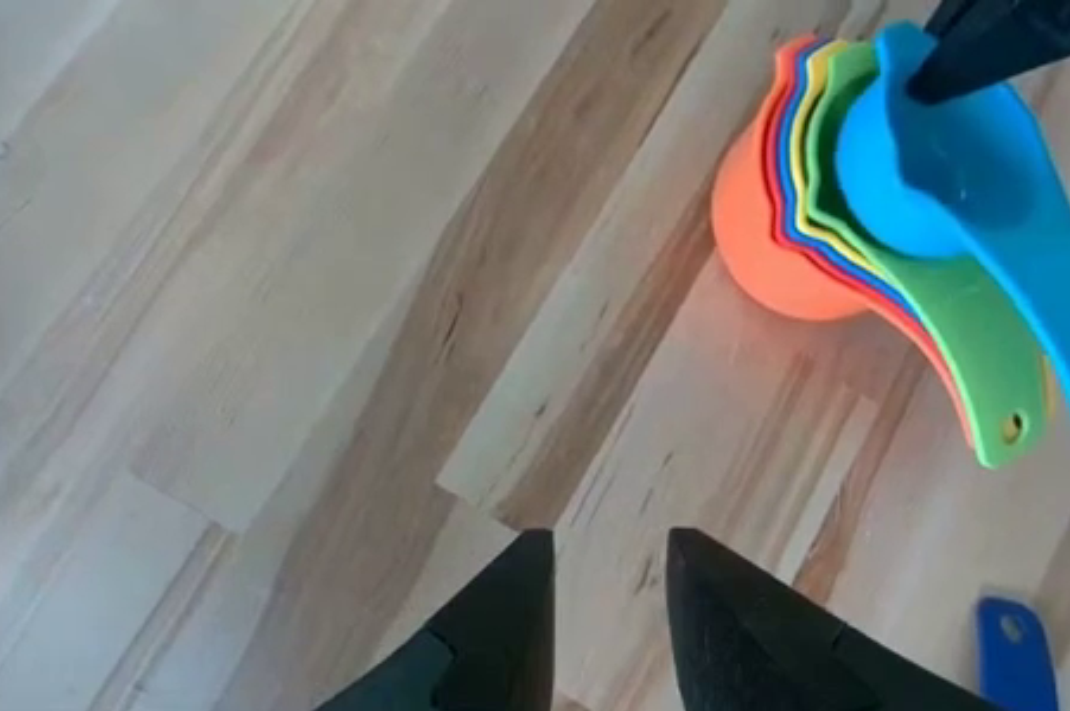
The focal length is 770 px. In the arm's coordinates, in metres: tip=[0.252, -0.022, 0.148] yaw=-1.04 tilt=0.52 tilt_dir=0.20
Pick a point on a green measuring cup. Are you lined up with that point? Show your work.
Green measuring cup: pixel (973, 321)
Where the gripper would land: (494, 555)
Gap right in the picture ≈ 0.142 m
Gap up in the picture ≈ 0.072 m
Picture right, in the arm's axes = (cos(yaw), sin(yaw)) = (cos(-1.04), sin(-1.04)) = (0.506, -0.862)
Picture up, in the arm's axes = (-sin(yaw), cos(yaw)) = (0.862, 0.506)
Move = gap right × picture right + gap up × picture up = 0.142 × (0.506, -0.862) + 0.072 × (0.862, 0.506) = (0.134, -0.086) m
Target = tip + move = (0.252, -0.022) + (0.134, -0.086) = (0.386, -0.108) m
Distance to move = √(0.134² + (-0.086)²) = 0.159 m
Lined up (within 0.02 m)? 0.159 ≥ 0.02, so no
